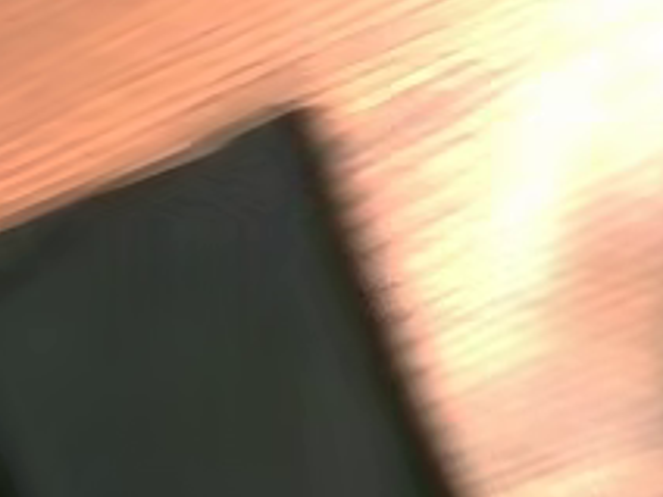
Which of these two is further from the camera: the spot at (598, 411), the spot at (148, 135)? spot at (148, 135)
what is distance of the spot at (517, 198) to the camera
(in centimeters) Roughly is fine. 29
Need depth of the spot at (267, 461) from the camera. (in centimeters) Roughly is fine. 33
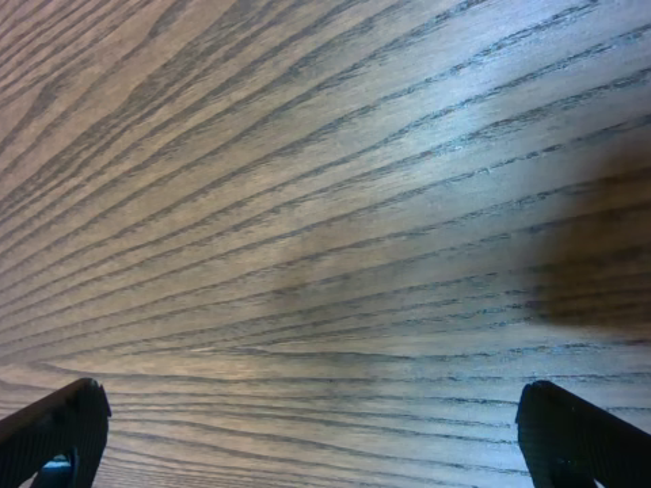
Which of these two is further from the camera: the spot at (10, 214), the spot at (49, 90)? spot at (10, 214)
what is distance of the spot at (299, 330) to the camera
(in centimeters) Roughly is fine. 15
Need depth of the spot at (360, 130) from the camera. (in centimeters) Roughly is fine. 12
